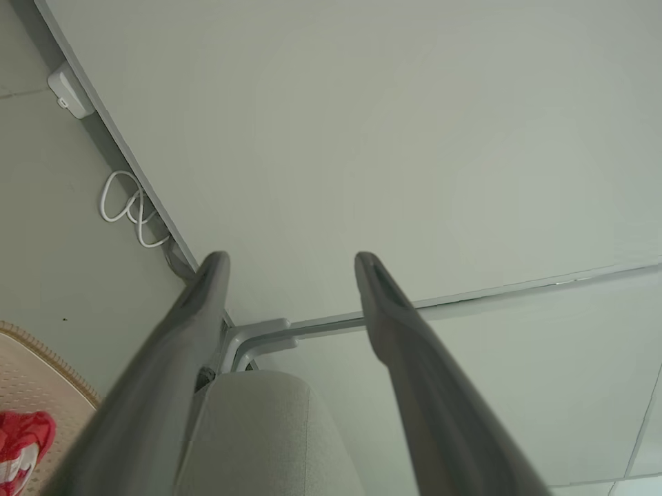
How far away from the viewer does the basket at column 11, row 344 sit?
Answer: 12.9 inches
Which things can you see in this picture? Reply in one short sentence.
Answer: I can see a pale flat panel with a grey frame, a white cable, a small white box-like device, a beige basket holding red and white fabric, a grey rounded object and two gripper fingers.
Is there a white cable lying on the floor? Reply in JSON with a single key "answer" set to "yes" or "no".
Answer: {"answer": "yes"}
Which is nearer to us in this shot, point column 432, row 67 or point column 308, row 270?
Answer: Point column 432, row 67
Tell me the distance from the camera to point column 605, row 251.
Answer: 32.0 inches
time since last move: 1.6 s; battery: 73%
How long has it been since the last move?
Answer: 1.6 seconds
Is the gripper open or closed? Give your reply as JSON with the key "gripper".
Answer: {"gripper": "open"}
I'd like the distance from the camera to point column 122, row 267.
Answer: 27.1 inches
